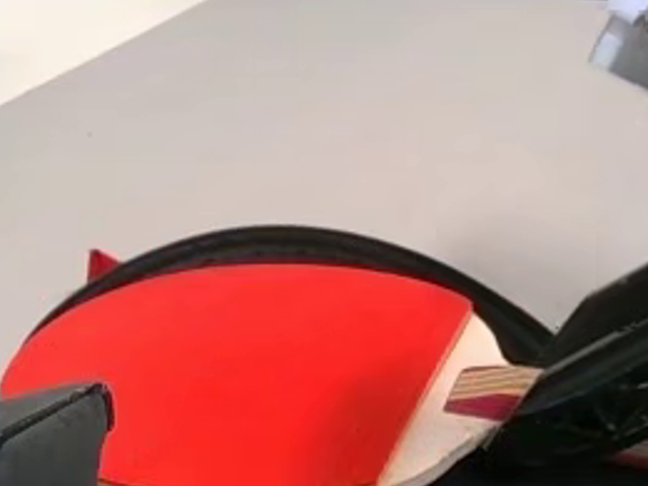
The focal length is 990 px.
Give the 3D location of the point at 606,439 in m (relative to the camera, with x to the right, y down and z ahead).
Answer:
(0.076, 0.053, 0.256)

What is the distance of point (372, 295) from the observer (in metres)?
0.347

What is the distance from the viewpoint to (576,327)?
0.283 meters

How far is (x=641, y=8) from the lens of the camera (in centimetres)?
22.4

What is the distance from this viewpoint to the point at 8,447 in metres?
0.077

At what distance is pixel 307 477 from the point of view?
10.50 inches

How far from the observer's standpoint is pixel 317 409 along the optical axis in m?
0.293

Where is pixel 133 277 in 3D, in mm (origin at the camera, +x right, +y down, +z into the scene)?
(-73, 14, 378)

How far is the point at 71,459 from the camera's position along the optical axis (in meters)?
0.091

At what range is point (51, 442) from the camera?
8.6cm

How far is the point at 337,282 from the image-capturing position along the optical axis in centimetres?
35.6
